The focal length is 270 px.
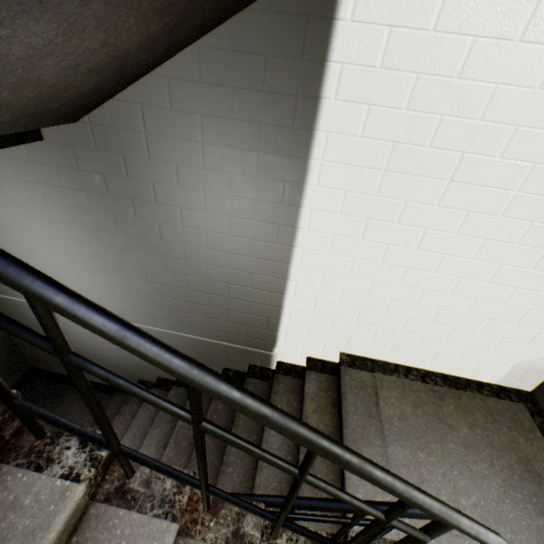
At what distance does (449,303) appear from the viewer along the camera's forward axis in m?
2.20

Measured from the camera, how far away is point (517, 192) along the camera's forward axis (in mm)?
1666

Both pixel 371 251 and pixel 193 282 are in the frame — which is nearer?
pixel 371 251

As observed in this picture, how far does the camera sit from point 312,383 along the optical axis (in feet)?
8.57

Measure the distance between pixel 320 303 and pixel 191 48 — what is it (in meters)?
1.99

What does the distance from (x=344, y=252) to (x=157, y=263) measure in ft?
5.42

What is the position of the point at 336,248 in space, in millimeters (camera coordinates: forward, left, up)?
(2094, -494, 180)

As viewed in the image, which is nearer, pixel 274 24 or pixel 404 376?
pixel 274 24

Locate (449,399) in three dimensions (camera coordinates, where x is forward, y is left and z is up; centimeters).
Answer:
(244, -159, -115)

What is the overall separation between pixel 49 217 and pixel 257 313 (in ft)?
6.66

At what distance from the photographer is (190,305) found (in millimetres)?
2732

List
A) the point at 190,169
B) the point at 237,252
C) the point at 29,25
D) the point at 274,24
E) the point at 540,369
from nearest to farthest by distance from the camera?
1. the point at 29,25
2. the point at 274,24
3. the point at 190,169
4. the point at 237,252
5. the point at 540,369

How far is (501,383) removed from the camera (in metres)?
2.62

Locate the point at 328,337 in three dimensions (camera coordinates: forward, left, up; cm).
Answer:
(266, -55, -64)

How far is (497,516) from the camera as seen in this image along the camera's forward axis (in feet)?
5.87

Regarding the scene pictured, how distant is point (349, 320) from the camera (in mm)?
2484

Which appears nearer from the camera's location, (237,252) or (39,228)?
(237,252)

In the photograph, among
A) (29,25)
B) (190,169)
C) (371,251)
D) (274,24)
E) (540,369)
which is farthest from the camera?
(540,369)

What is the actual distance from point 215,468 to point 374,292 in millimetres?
2084

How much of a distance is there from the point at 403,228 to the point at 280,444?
2.01 meters

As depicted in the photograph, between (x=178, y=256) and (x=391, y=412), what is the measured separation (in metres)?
2.25

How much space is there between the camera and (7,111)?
1219 millimetres

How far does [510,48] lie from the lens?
51.9 inches
